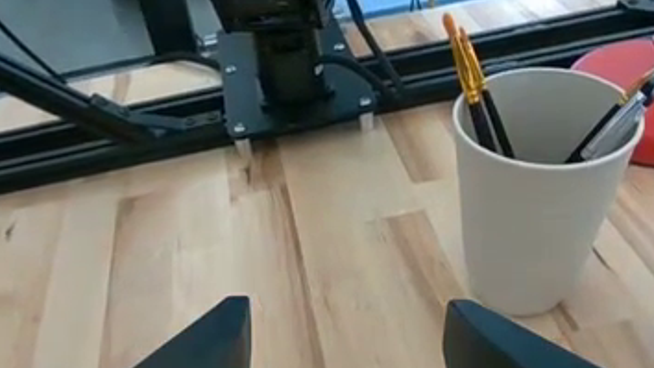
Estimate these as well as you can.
Measured along the approach axis, the fingertips are short of the white cup at x=536, y=200 by seventeen centimetres.
The lateral move that lines the hand up with the white cup at x=536, y=200 is ten centimetres right.
